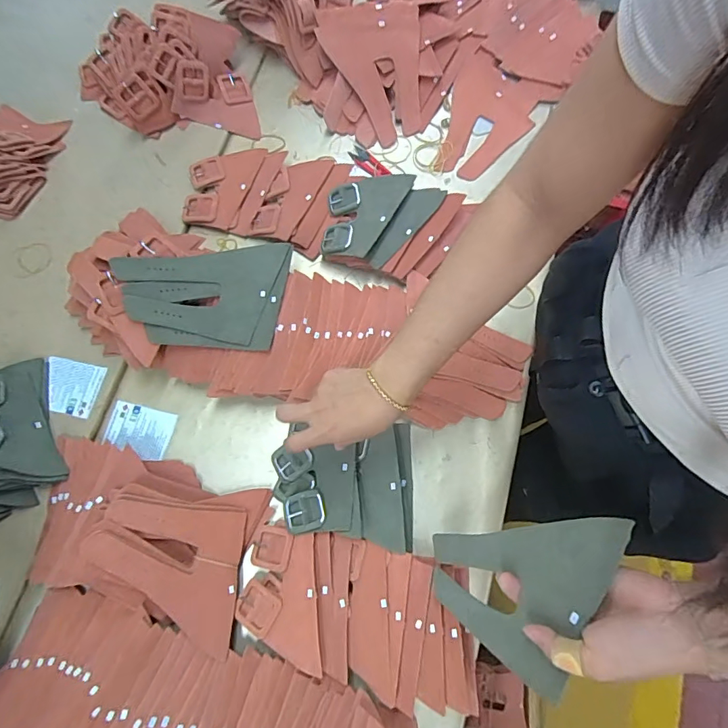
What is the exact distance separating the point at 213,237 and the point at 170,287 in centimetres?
13.8

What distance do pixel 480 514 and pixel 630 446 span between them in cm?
21.1

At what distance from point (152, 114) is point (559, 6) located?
0.66 metres

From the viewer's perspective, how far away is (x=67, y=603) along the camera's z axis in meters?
0.52

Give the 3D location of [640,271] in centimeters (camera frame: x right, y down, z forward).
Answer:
(14.9, -5.0, 24.1)

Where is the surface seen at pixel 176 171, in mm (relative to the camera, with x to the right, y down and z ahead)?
(-288, -296, 690)

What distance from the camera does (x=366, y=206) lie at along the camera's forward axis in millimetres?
622

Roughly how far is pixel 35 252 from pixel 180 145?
26.4 centimetres

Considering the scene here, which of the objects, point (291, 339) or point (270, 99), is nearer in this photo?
point (291, 339)

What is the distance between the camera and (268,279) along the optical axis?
57.3 cm

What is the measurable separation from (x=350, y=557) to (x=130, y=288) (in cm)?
41.0

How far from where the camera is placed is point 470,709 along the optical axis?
46.5 cm

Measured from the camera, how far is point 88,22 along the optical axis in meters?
0.80

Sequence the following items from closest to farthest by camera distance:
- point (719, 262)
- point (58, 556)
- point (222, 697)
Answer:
point (719, 262) → point (222, 697) → point (58, 556)

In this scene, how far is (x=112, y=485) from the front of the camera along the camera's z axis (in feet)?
1.74

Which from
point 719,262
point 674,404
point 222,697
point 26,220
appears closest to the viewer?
point 719,262

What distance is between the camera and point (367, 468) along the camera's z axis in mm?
544

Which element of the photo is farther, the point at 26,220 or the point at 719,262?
the point at 26,220

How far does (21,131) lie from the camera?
2.209 feet

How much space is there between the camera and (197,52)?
0.67 m

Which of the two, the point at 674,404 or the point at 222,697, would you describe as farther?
the point at 222,697

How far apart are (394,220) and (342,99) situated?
0.24m

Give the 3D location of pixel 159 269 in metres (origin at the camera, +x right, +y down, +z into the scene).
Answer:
(-0.250, -0.115, 0.546)
